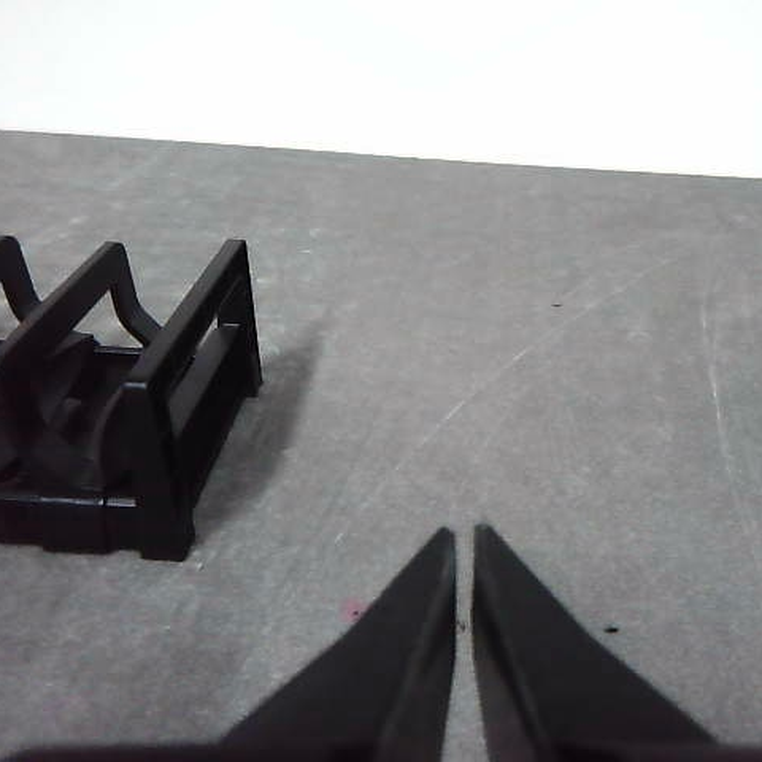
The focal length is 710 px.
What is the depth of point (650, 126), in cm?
67.7
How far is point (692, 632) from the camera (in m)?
0.25
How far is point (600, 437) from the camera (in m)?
0.34
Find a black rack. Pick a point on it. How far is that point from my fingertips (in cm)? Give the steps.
Where the fingertips would meet: pixel (467, 550), depth ~ 12.3 cm
Black rack: pixel (80, 443), depth ~ 27.7 cm
Forward = object depth - fingertip depth = 27.7 - 12.3 = 15.4 cm
Right of the fingertips ~ -14.8 cm
Down from the fingertips ~ -0.5 cm
Total distance = sqrt(forward**2 + right**2 + down**2) = sqrt(15.4**2 + (-14.8)**2 + (-0.5)**2) = 21.4 cm
